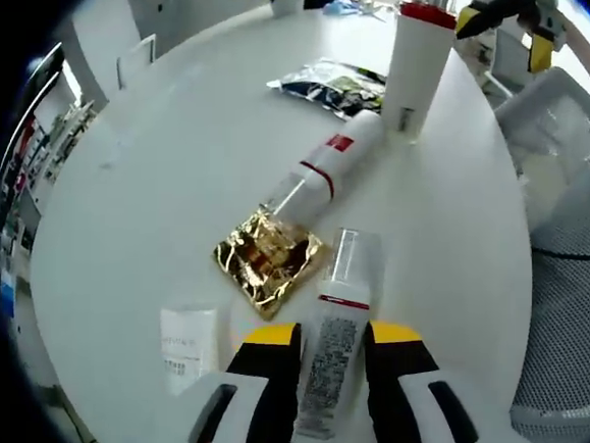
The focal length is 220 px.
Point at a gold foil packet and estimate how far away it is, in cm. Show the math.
Location: (268, 261)
Edges: (239, 286), (299, 226)
Size in the image = sqrt((299 - 239)^2 + (286 - 226)^2) = 85 px
Real size: about 5.8 cm
Depth = focal length * real size / size in the image = 220 * 5.8 / 85 = 15.0 cm
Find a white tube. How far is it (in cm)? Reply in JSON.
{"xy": [317, 176], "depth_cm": 13.2}
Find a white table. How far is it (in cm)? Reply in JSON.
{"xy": [161, 184], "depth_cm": 17.3}
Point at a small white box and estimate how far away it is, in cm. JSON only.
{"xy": [185, 342], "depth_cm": 10.5}
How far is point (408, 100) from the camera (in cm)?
13.4
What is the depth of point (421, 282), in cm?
13.2
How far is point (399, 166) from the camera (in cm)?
17.0
